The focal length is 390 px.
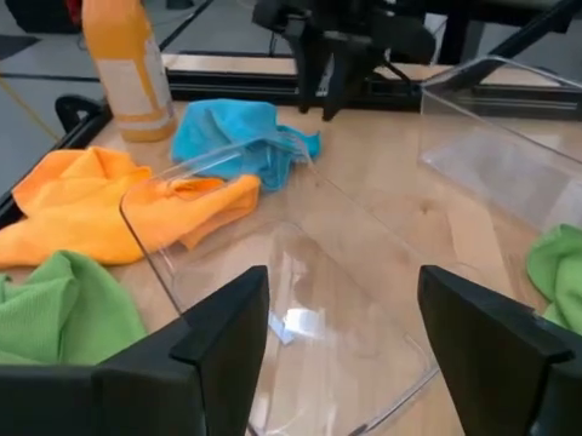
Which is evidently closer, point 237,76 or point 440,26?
point 237,76

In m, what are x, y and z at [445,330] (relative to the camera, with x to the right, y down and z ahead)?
(0.036, 0.026, 0.089)

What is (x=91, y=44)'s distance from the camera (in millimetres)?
484

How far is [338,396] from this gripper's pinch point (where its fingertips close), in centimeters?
22.7

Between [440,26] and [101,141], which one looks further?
[440,26]

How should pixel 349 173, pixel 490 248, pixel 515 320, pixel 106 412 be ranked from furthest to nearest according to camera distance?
pixel 349 173
pixel 490 248
pixel 515 320
pixel 106 412

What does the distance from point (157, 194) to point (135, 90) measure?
6.66 inches

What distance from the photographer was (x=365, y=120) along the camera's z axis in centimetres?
59.7

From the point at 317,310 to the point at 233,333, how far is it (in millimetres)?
294

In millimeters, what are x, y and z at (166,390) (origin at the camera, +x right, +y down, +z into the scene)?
(-15, 21, 49)

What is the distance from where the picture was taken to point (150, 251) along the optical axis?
0.408 m

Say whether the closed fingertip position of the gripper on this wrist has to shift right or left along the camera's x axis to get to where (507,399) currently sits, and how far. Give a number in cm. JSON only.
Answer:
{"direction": "right", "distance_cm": 2.3}

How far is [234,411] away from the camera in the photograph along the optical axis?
7.6 cm

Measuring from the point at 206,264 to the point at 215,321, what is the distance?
33.9 cm

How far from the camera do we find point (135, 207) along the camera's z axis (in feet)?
1.395

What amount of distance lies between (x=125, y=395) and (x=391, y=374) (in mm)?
308

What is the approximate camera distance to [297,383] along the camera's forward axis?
0.311 metres

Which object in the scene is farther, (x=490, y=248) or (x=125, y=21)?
(x=125, y=21)

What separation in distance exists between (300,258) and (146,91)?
12.36 inches

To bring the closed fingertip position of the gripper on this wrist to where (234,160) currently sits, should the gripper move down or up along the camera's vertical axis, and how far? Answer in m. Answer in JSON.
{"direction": "up", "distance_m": 0.086}

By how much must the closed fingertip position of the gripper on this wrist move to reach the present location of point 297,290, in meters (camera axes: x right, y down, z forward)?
(-0.008, 0.049, 0.267)

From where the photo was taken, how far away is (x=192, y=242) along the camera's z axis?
0.420 m

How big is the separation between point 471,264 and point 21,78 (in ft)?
11.622

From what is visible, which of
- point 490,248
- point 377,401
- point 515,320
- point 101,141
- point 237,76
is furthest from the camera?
point 237,76

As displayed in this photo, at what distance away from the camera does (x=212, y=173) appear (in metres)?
0.465

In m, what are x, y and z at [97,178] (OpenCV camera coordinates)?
(-0.227, -0.046, 0.469)

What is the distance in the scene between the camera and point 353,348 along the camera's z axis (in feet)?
1.082
